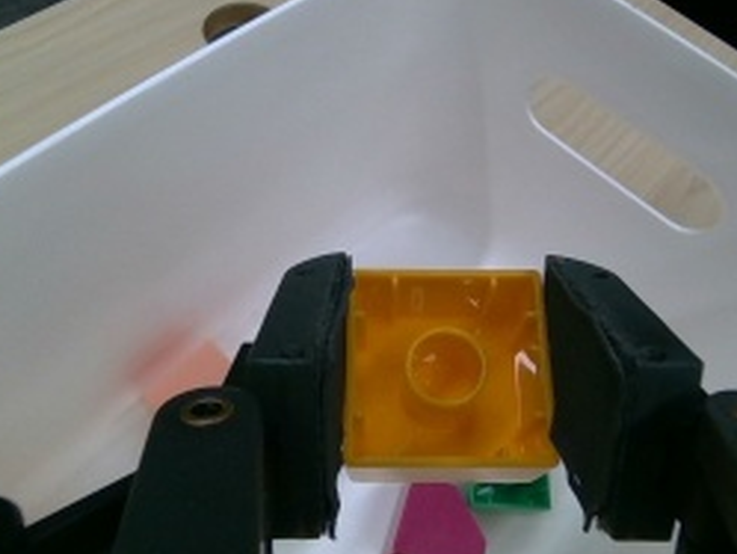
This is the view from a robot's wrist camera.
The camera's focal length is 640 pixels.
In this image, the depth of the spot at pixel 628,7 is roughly 20.1 centimeters.
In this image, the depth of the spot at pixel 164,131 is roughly 17.6 centimeters.
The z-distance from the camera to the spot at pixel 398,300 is 9.6 centimeters.
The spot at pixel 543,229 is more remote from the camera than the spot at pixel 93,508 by 21.6 centimeters.
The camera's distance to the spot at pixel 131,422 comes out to 25.3 centimeters.
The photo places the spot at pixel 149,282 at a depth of 21.8 centimeters.
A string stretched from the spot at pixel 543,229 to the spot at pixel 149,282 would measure 16.7 centimeters.
